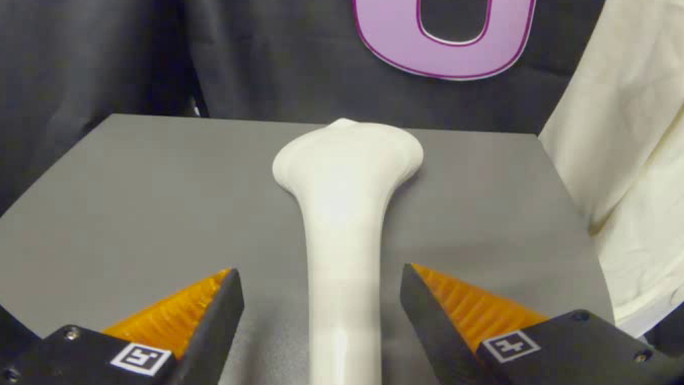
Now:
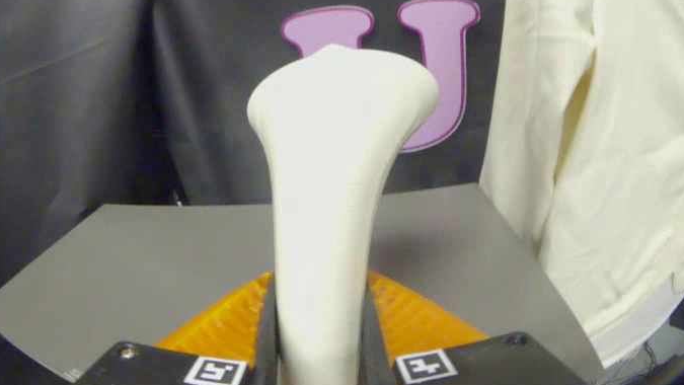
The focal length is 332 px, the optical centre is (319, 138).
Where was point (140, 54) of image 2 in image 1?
out of view
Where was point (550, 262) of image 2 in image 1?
[608, 247]
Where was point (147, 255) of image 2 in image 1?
[151, 183]
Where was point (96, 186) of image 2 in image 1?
[105, 93]
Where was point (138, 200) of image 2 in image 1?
[150, 107]
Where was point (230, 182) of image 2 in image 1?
[255, 97]
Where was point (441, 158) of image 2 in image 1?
[488, 98]
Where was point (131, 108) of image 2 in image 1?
[149, 11]
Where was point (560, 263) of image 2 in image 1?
[613, 253]
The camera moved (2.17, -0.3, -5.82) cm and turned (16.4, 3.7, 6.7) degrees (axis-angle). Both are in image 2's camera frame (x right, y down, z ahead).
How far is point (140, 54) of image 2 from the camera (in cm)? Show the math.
Match in image 1: out of view, so can't triangulate
Estimated depth ≈ 43.6 cm
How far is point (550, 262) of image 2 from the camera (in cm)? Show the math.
Match in image 1: (608, 247)
Lens distortion: too large to triangulate
Estimated depth ≈ 19.9 cm
